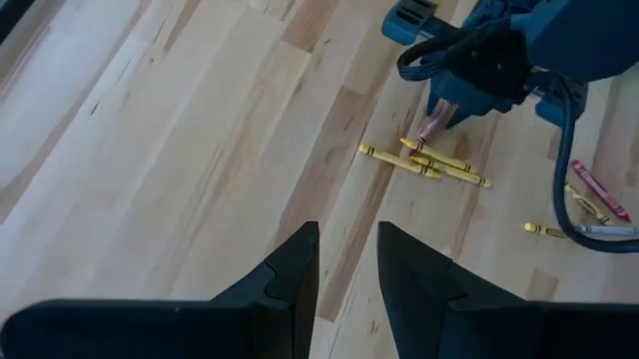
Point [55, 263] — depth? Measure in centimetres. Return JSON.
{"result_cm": 28.5}
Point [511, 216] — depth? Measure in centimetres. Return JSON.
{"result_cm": 35.2}
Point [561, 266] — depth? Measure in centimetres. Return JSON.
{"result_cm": 35.0}
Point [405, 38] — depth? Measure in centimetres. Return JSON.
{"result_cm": 28.4}
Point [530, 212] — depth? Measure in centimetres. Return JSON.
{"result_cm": 35.6}
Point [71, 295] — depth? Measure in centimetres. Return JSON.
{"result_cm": 28.2}
